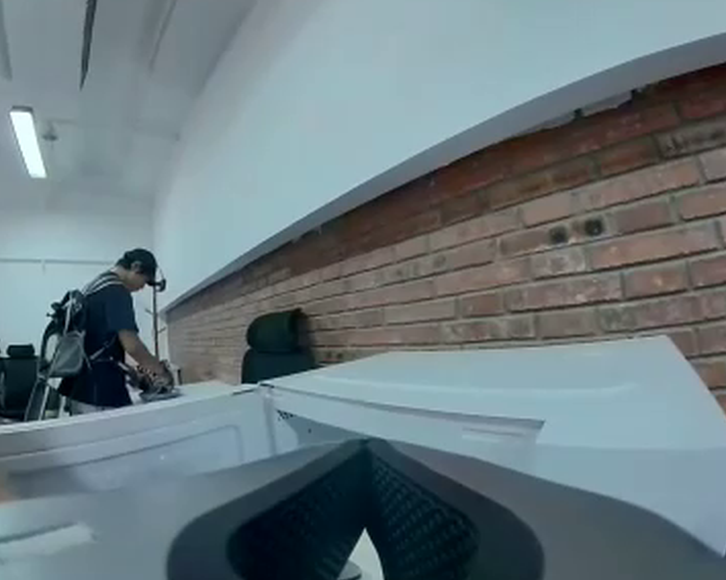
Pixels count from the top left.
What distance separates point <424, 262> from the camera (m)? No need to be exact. 0.80
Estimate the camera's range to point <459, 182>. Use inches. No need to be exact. 28
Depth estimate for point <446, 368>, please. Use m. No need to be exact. 0.36
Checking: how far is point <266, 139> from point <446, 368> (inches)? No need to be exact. 48
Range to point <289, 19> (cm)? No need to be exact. 112
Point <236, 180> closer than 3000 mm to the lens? yes
